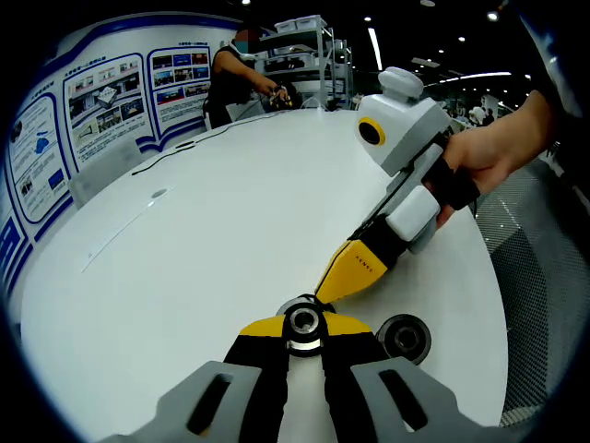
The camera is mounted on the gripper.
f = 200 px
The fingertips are 27 millimetres off the work surface.
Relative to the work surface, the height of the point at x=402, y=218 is 75 millimetres.
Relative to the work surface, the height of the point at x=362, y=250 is 53 millimetres.
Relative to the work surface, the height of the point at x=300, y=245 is 0 millimetres.
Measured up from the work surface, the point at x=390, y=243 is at 57 millimetres.
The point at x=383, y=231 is 64 millimetres above the work surface.
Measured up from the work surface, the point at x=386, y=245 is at 56 millimetres.
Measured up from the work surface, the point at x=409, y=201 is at 84 millimetres.
